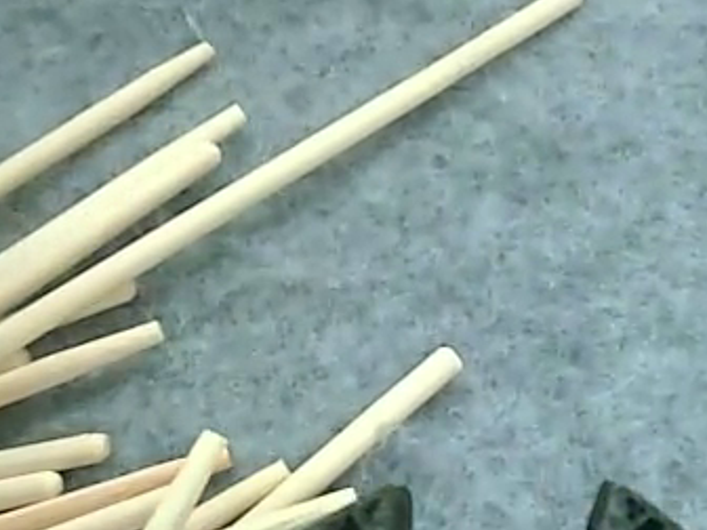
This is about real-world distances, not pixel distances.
1. Find the distance between pixel column 173, row 51 and pixel column 213, row 116.
roughly 2.0 centimetres
2. Is it pixel column 213, row 116 or pixel column 499, row 276 that's farther from the camera?
pixel column 213, row 116
3. Report the depth value at pixel column 579, row 78.
roughly 19.7 centimetres
4. Depth reading at pixel column 270, row 377?
roughly 17.6 centimetres
5. How much distance separates the camera from pixel column 417, row 310?
roughly 17.8 centimetres
6. How much distance lies between pixel column 417, row 310 and pixel column 499, row 276, point to point?
roughly 1.7 centimetres
7. depth from camera for pixel column 173, row 51
roughly 21.6 centimetres
